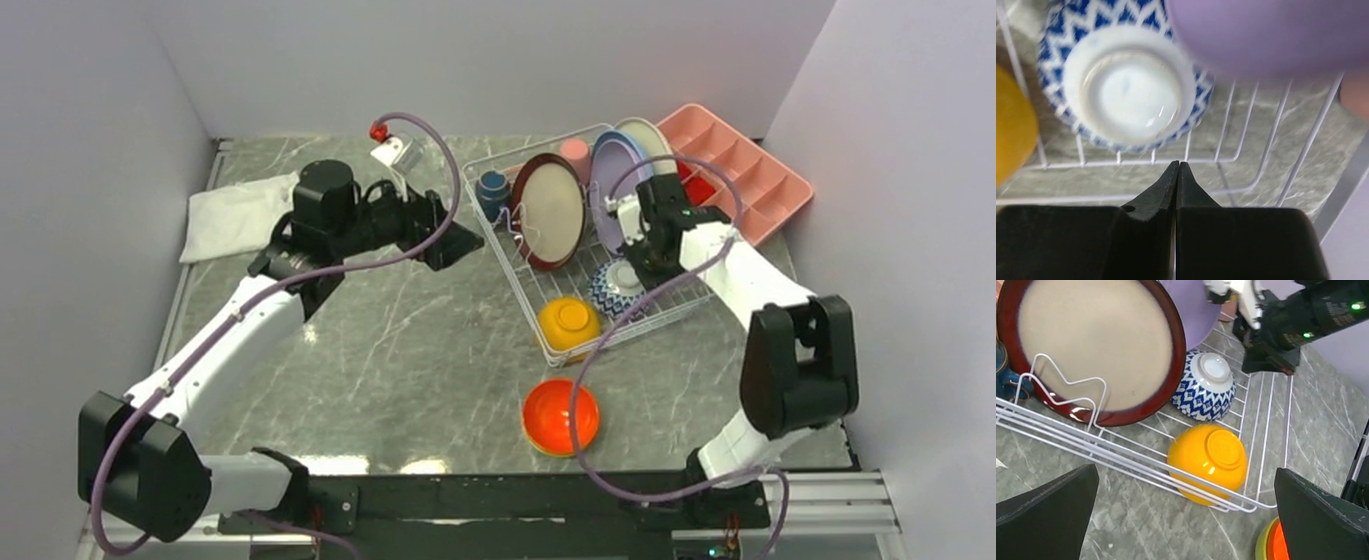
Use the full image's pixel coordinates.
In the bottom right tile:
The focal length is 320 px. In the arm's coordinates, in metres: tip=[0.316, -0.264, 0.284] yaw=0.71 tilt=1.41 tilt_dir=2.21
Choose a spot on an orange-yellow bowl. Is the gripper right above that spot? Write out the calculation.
Orange-yellow bowl: pixel (1207, 460)
Spot straight below the gripper: (1103, 558)
Offset right in the image: about 0.095 m
Offset up in the image: about 0.106 m
Image right, in the arm's axes = (cos(yaw), sin(yaw)) = (cos(0.71), sin(0.71)) = (0.758, 0.652)
Image up, in the arm's axes = (-sin(yaw), cos(yaw)) = (-0.652, 0.758)
Move = offset right * image right + offset up * image up = 0.095 * (0.758, 0.652) + 0.106 * (-0.652, 0.758) = (0.003, 0.142) m
Target = tip + move = (0.316, -0.264) + (0.003, 0.142) = (0.319, -0.122) m
Distance to move = sqrt(0.003^2 + 0.142^2) = 0.142 m
Lined up (within 0.02 m)? 0.142 >= 0.02, so no
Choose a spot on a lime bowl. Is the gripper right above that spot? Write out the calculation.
Lime bowl: pixel (1263, 553)
Spot straight below the gripper: (1103, 558)
Offset right in the image: about 0.183 m
Offset up in the image: about 0.010 m
Image right, in the arm's axes = (cos(yaw), sin(yaw)) = (cos(0.71), sin(0.71)) = (0.758, 0.652)
Image up, in the arm's axes = (-sin(yaw), cos(yaw)) = (-0.652, 0.758)
Move = offset right * image right + offset up * image up = 0.183 * (0.758, 0.652) + 0.010 * (-0.652, 0.758) = (0.132, 0.127) m
Target = tip + move = (0.316, -0.264) + (0.132, 0.127) = (0.448, -0.137) m
Distance to move = sqrt(0.132^2 + 0.127^2) = 0.183 m
Lined up (within 0.02 m)? 0.183 >= 0.02, so no
